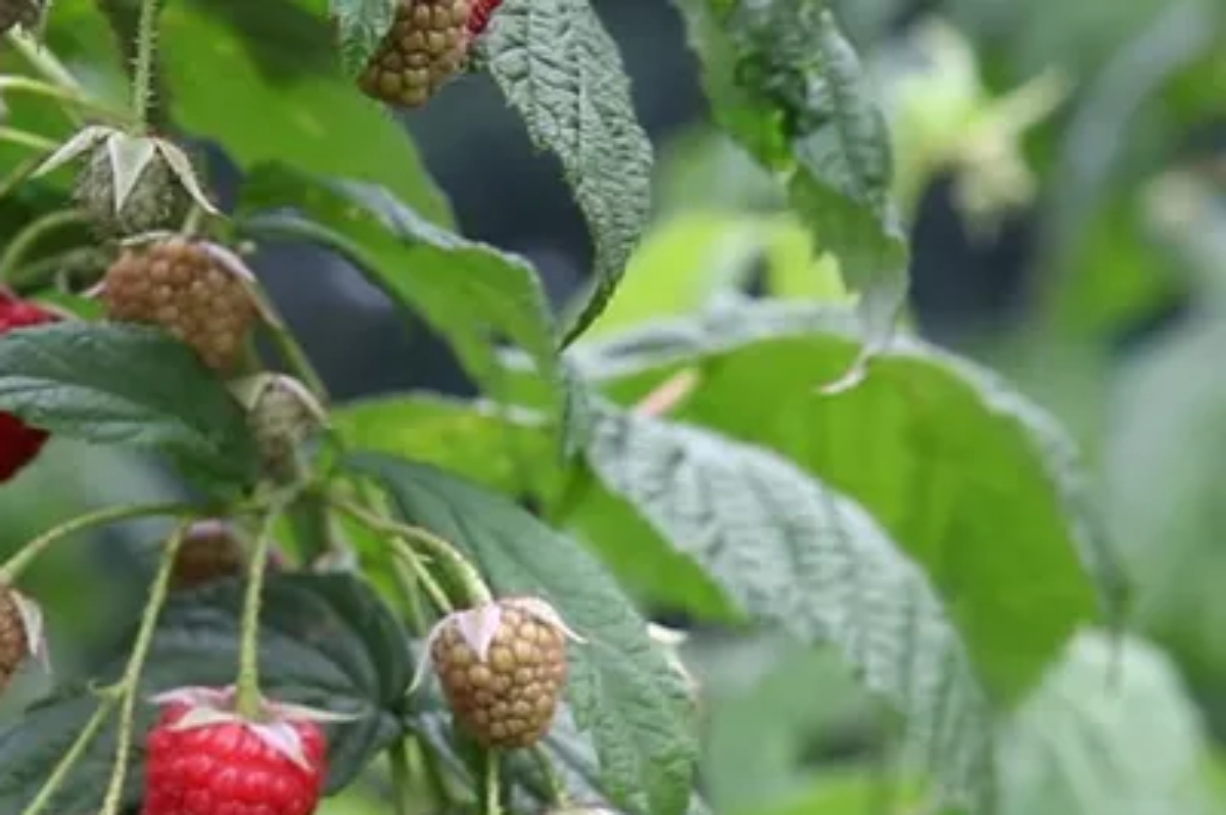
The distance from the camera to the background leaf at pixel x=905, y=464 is 0.61 m.
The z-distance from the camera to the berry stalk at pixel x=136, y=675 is 0.47 m.
